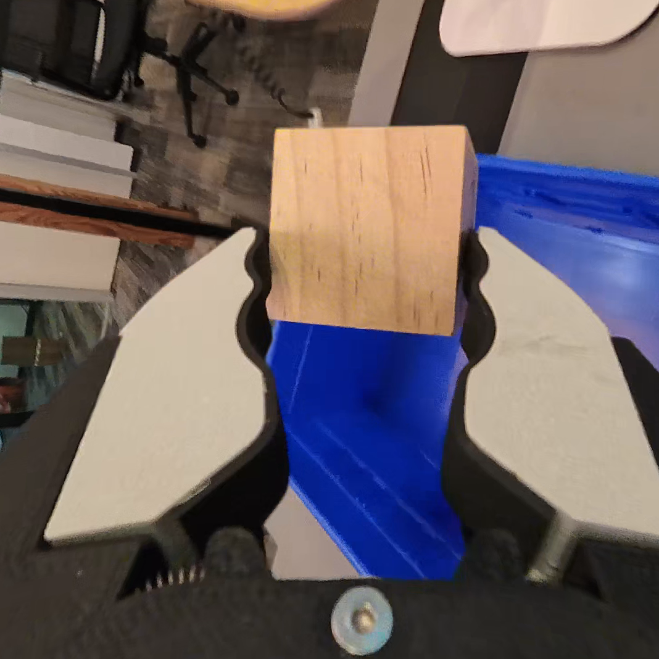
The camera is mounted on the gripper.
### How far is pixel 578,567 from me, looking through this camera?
Approximately 0.062 m

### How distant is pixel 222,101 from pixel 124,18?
Approximately 0.553 m

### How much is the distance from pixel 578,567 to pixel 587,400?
Approximately 0.025 m

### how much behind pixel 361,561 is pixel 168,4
Approximately 3.053 m

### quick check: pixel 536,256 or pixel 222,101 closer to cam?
Pixel 536,256

